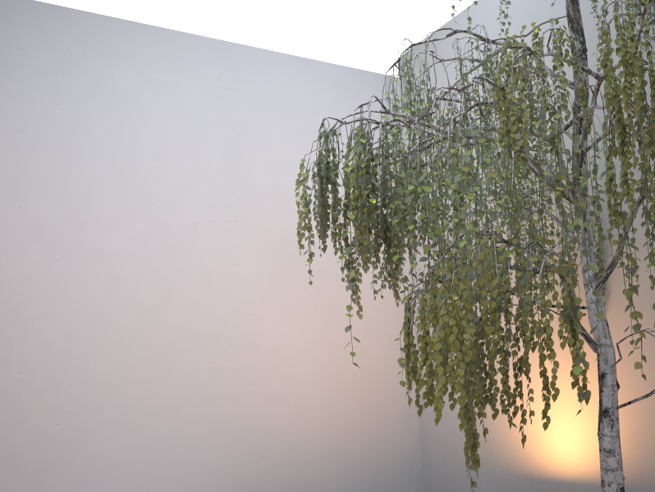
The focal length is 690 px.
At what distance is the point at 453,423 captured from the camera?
183 inches

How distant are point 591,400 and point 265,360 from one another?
6.95ft

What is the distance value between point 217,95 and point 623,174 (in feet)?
10.8

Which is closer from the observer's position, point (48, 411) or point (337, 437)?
point (48, 411)

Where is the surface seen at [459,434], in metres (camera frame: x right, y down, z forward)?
(0.88, 1.28, 4.59)

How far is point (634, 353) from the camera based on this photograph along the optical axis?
128 inches

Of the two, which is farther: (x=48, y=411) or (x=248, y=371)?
(x=248, y=371)

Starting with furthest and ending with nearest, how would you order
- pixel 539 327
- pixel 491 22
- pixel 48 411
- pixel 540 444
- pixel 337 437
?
pixel 337 437
pixel 491 22
pixel 48 411
pixel 540 444
pixel 539 327

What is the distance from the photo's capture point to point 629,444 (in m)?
3.24

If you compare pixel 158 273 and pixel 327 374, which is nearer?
pixel 158 273

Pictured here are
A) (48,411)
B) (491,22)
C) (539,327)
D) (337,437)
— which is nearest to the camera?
(539,327)

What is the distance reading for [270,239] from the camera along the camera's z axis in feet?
15.8

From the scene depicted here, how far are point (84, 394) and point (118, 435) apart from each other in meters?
0.29

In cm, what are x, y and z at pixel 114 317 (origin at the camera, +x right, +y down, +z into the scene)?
(-114, 41, 436)

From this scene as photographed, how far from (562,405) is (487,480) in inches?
35.4

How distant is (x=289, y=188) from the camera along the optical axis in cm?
494

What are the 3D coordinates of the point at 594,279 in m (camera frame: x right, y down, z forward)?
(1.13, 0.14, 2.81)

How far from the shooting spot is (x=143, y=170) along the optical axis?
4.57 m

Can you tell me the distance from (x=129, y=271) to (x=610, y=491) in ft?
9.84

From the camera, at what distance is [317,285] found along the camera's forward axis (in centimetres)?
490

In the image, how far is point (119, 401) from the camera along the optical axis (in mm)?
4289

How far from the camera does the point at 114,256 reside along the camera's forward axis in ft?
14.5

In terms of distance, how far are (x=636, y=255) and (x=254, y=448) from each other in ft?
8.63
